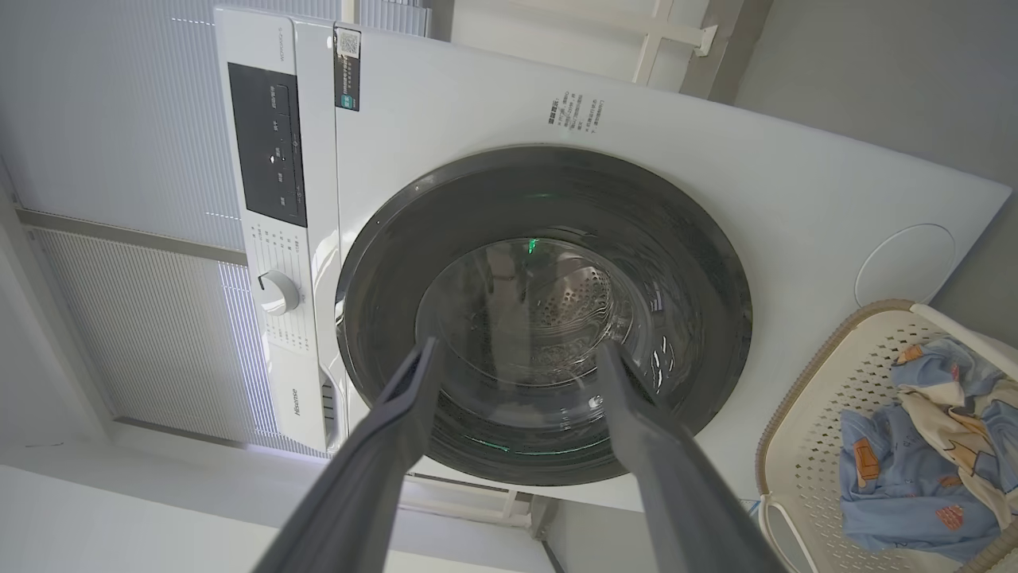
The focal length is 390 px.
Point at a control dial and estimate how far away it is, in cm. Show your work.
Position in the image: (275, 293)
Edges: (265, 273), (284, 312)
Span in pixels = sqrt((284 - 265)**2 + (312 - 273)**2) = 43 px
Actual span ~ 4.9 cm
Distance from the camera = focal length * actual span / span in pixels = 390 * 4.9 / 43 = 44.4 cm
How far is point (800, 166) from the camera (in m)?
0.342
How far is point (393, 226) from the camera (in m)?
0.357
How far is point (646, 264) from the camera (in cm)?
37.7
